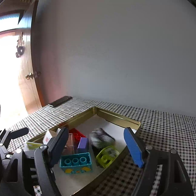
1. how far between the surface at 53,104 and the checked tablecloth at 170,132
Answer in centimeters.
Estimated: 58.1 centimeters.
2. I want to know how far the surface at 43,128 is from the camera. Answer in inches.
Maybe 11.6 inches.
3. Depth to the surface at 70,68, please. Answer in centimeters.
Its depth is about 57.3 centimeters.
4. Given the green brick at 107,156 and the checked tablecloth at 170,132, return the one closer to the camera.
The green brick is closest.
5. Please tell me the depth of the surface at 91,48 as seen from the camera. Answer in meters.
Approximately 0.450 meters.
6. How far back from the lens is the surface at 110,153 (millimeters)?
148 millimeters from the camera.
